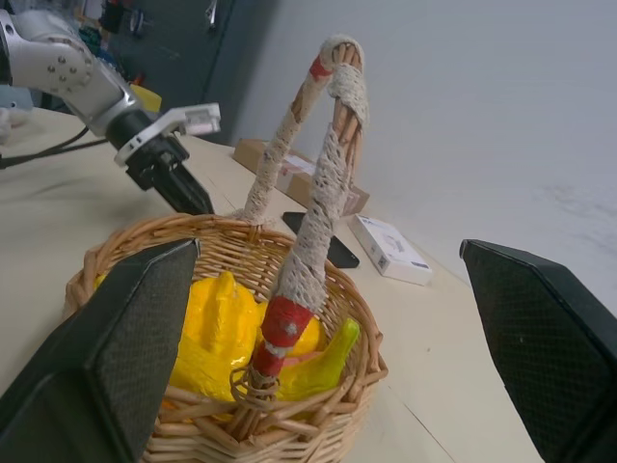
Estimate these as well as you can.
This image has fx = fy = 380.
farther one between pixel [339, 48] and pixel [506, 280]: pixel [339, 48]
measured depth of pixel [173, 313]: 83 millimetres
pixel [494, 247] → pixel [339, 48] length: 139 millimetres
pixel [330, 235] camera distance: 147 millimetres
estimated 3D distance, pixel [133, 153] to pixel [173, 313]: 329 millimetres
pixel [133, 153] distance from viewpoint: 367 millimetres
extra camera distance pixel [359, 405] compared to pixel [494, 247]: 108 millimetres
